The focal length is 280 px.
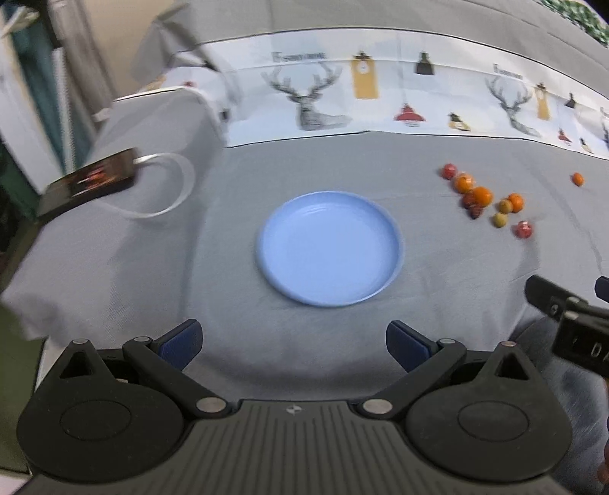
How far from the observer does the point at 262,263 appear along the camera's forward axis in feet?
1.219

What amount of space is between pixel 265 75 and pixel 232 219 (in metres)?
0.392

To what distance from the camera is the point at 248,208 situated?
0.472 m

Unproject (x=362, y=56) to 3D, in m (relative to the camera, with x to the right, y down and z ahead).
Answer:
(0.161, -0.485, 0.560)

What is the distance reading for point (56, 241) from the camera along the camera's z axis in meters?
0.245

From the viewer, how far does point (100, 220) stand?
270 millimetres

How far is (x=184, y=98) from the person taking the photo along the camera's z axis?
1.466 ft

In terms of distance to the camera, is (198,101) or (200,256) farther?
(198,101)

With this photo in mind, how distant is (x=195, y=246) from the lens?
1.362 feet

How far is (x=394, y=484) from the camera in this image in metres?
0.036

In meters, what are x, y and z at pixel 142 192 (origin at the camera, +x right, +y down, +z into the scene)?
(-0.191, -0.076, 0.309)

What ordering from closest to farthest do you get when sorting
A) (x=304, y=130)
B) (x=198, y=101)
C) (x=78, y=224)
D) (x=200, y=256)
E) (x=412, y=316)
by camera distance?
(x=78, y=224) → (x=412, y=316) → (x=200, y=256) → (x=198, y=101) → (x=304, y=130)

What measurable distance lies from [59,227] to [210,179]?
0.977 ft

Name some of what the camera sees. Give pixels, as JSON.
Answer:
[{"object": "curtain", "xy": [76, 57]}, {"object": "white band", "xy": [380, 98]}]

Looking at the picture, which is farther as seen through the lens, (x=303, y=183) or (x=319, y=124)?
(x=319, y=124)

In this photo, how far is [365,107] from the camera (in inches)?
24.11

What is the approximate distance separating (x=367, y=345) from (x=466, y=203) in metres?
0.317

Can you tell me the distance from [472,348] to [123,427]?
0.369 metres
